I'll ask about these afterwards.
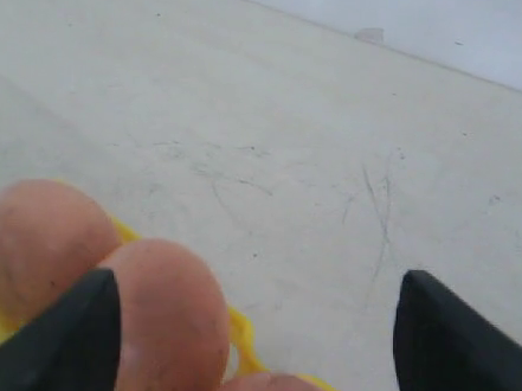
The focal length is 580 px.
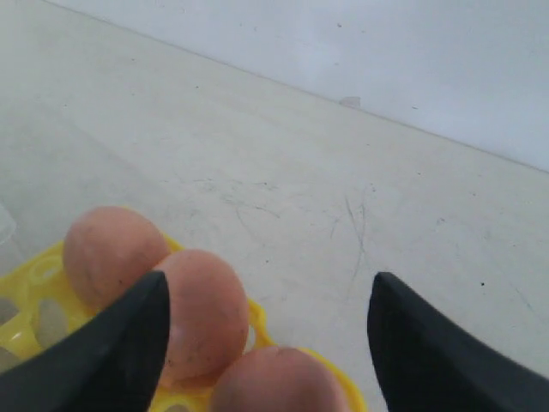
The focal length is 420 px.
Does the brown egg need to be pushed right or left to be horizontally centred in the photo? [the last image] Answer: Right
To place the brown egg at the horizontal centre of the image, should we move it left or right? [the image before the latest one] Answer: Right
